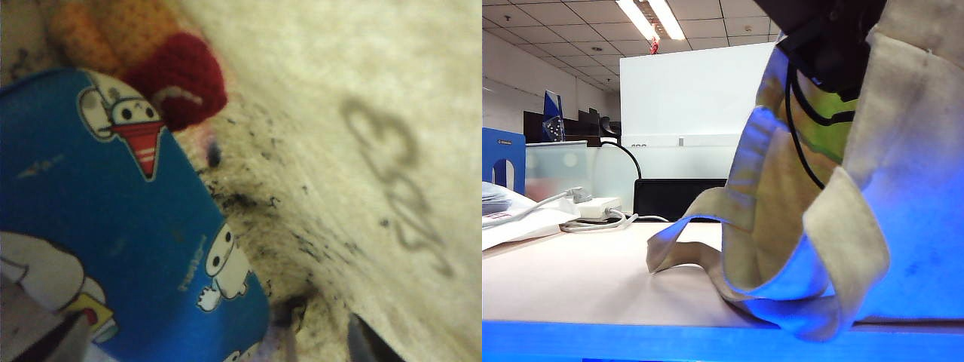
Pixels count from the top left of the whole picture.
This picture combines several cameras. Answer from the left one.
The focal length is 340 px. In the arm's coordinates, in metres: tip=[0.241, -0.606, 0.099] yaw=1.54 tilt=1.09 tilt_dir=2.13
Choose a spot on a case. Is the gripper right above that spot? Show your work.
Case: at (113, 241)
Spot straight below the gripper: (156, 302)
Gap right in the image ~ -0.014 m
Gap up in the image ~ 0.022 m
Image right, in the arm's axes = (cos(yaw), sin(yaw)) = (cos(1.54), sin(1.54)) = (0.031, 1.000)
Image up, in the arm's axes = (-sin(yaw), cos(yaw)) = (-1.000, 0.031)
Move = gap right * image right + gap up * image up = -0.014 * (0.031, 1.000) + 0.022 * (-1.000, 0.031) = (-0.022, -0.013) m
Goal = tip + move = (0.241, -0.606) + (-0.022, -0.013) = (0.219, -0.619) m
Length of the move = sqrt((-0.022)**2 + (-0.013)**2) = 0.026 m
Lined up (within 0.02 m)? 0.026 >= 0.02, so no
